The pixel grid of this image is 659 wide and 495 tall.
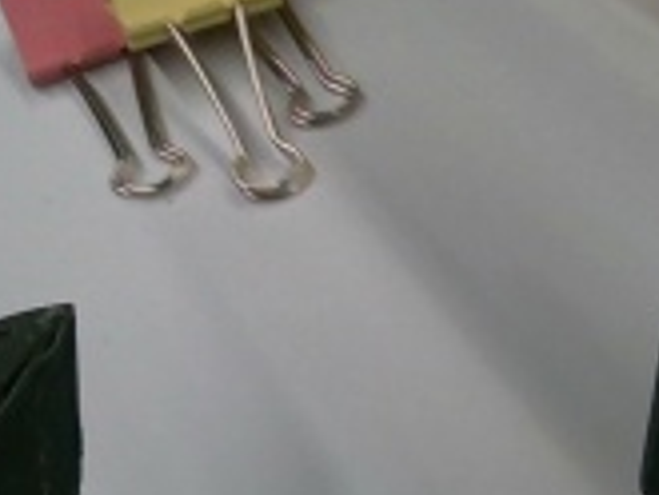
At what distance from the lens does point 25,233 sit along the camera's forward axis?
211 mm

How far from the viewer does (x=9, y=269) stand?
20.5 cm

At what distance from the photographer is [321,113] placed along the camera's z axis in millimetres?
228

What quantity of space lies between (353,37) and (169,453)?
0.129 meters

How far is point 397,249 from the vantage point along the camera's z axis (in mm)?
202

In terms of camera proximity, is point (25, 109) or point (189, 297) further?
point (25, 109)

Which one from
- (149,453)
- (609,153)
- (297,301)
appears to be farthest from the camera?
(609,153)

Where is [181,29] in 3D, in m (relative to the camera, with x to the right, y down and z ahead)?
(-0.038, -0.055, 0.224)

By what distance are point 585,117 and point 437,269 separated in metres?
0.060

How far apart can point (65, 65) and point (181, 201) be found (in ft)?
0.183

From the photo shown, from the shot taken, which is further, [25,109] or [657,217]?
[25,109]

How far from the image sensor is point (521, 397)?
17.8 centimetres

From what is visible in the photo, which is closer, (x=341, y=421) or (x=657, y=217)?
(x=341, y=421)

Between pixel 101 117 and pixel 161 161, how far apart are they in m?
0.023

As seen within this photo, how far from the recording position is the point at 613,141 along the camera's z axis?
21.7 centimetres

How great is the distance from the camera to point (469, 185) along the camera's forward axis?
0.212 meters

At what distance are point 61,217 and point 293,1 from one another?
0.096 metres

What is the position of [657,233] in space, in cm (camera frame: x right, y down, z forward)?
(7.3, -0.3, 20.0)

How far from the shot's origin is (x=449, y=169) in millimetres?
216

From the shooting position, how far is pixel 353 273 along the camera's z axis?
0.199 m

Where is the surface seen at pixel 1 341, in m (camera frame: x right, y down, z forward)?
(-0.034, 0.010, 0.088)

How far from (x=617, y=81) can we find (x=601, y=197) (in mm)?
39

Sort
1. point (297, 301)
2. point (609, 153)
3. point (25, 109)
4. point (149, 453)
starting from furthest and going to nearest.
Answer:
point (25, 109) → point (609, 153) → point (297, 301) → point (149, 453)
